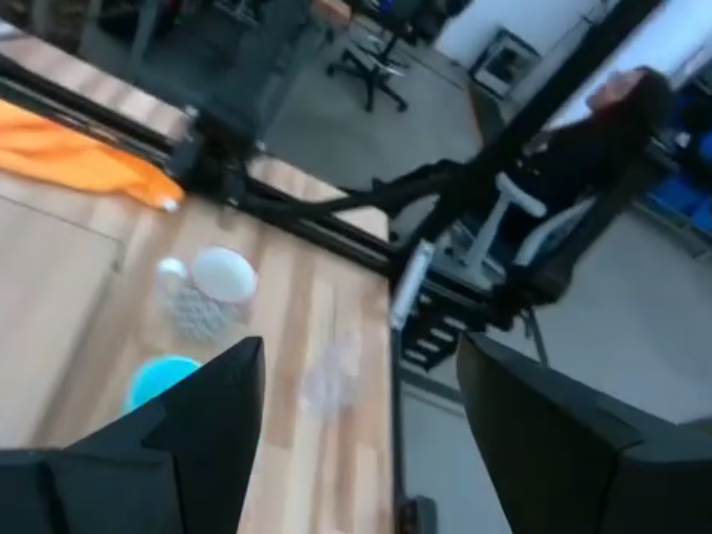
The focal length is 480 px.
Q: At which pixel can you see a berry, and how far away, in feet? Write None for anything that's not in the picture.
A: None
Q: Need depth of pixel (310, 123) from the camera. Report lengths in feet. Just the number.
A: 8.7
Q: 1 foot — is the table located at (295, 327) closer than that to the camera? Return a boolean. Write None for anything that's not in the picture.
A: false
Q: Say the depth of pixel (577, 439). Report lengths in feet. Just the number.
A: 0.2
